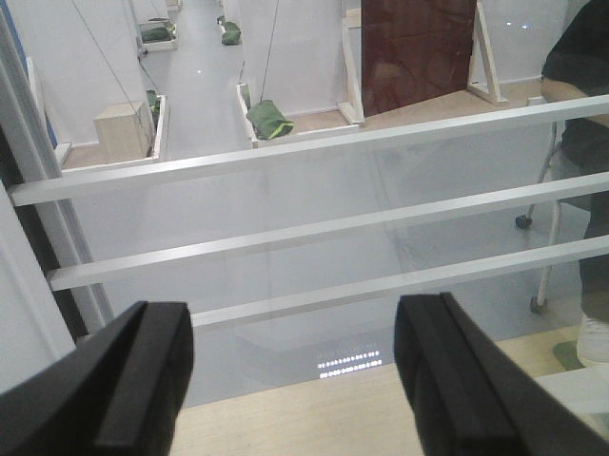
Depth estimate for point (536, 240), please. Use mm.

402 mm

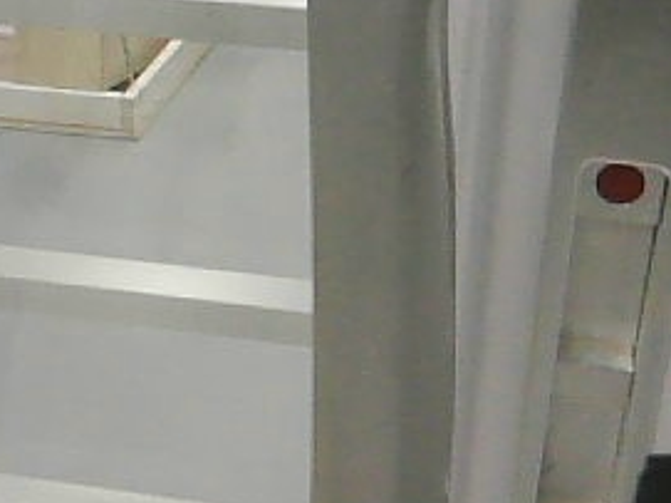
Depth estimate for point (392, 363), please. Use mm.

215 mm

